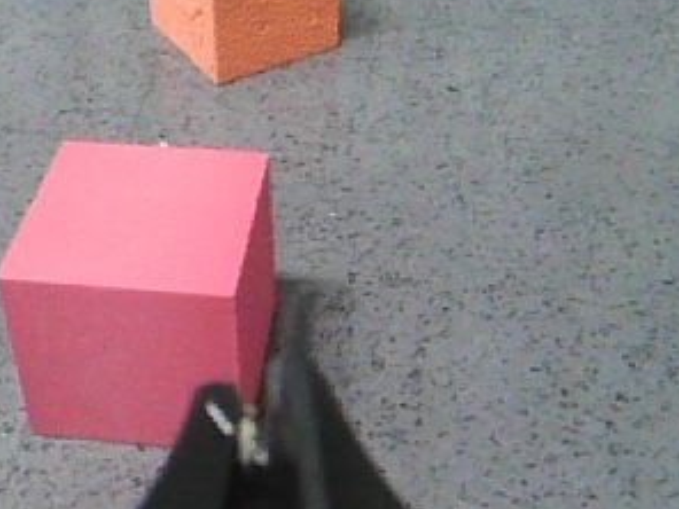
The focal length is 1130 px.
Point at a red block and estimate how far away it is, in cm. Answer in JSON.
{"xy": [136, 276], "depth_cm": 28.2}
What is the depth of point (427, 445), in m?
0.309
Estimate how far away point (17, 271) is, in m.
0.285
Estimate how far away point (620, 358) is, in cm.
33.2
